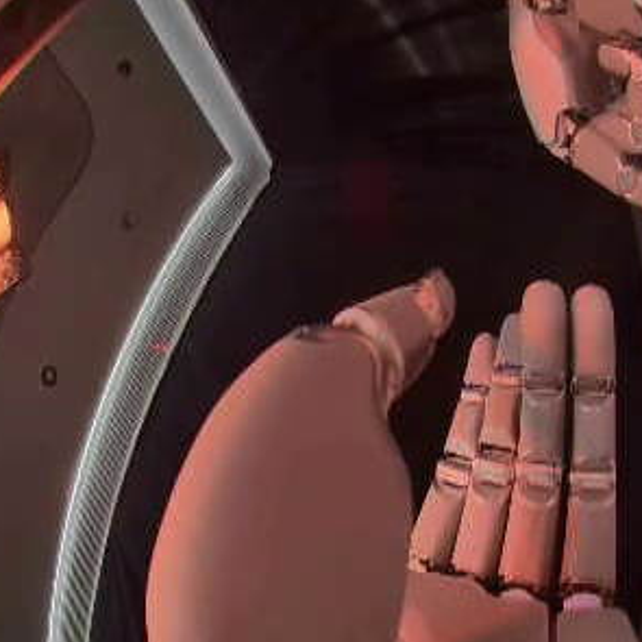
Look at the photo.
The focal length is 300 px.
Is the spot at pixel (464, 290) or the spot at pixel (136, 364) the nearer one? Reply in plain English. Of the spot at pixel (464, 290) and the spot at pixel (136, 364), nearest the camera position is the spot at pixel (464, 290).
How much distance separates the camera from the spot at pixel (466, 290)? Reply in plain English. Looking through the camera, the spot at pixel (466, 290) is about 664 millimeters away.
Quick one: depth of the spot at pixel (157, 294)? Reply in plain English. The depth of the spot at pixel (157, 294) is 1263 millimeters.
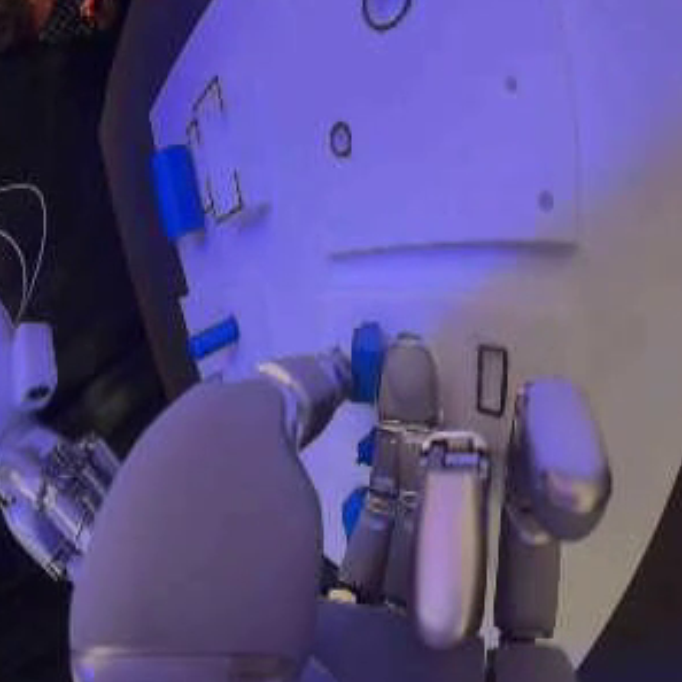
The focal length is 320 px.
Is the spot at pixel (161, 258) or the spot at pixel (460, 145) the nearer one? Reply in plain English. Of the spot at pixel (161, 258) and the spot at pixel (460, 145), nearest the camera position is the spot at pixel (460, 145).
How much distance separates the camera from the spot at pixel (361, 93)? Reply in plain English. Looking through the camera, the spot at pixel (361, 93) is about 119 millimeters away.
Quick one: depth of the spot at pixel (492, 313)? Reply in plain English. The depth of the spot at pixel (492, 313) is 110 millimeters.
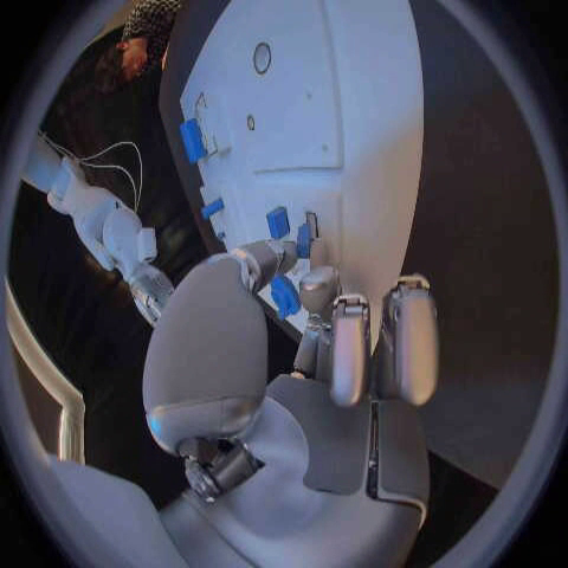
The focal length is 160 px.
Is the spot at pixel (367, 282) or the spot at pixel (297, 115) the nearer one? Reply in plain English. Of the spot at pixel (367, 282) and the spot at pixel (297, 115), nearest the camera position is the spot at pixel (297, 115).
How much distance separates the camera from the spot at pixel (278, 114)? Reply in plain English. Looking through the camera, the spot at pixel (278, 114) is about 101 millimeters away.
Quick one: depth of the spot at pixel (294, 130)? Reply in plain English. The depth of the spot at pixel (294, 130) is 101 millimeters.
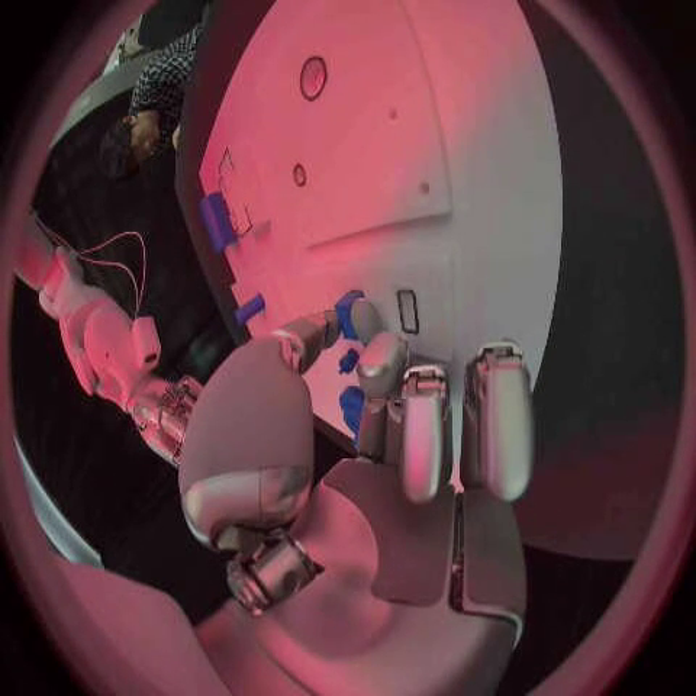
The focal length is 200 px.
Is the spot at pixel (367, 311) or the spot at pixel (390, 166) the nearer one? Reply in plain English. Of the spot at pixel (367, 311) and the spot at pixel (390, 166), nearest the camera position is the spot at pixel (390, 166).
How much distance separates the camera from the spot at pixel (360, 164)? Reply in plain English. Looking through the camera, the spot at pixel (360, 164) is about 86 millimeters away.
Quick one: depth of the spot at pixel (295, 179)? Reply in plain English. The depth of the spot at pixel (295, 179) is 116 millimeters.
